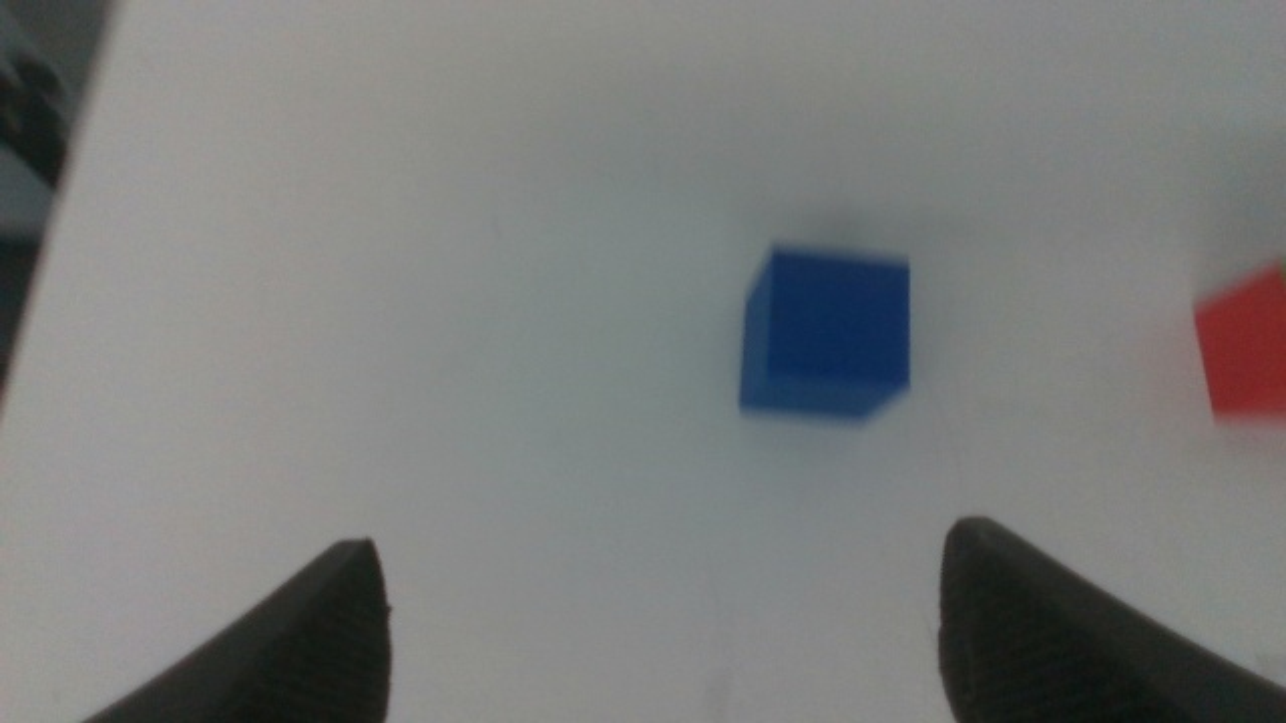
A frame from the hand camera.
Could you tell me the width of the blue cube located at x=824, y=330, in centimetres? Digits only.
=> 6.1
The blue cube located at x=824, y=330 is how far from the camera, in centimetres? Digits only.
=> 30.8
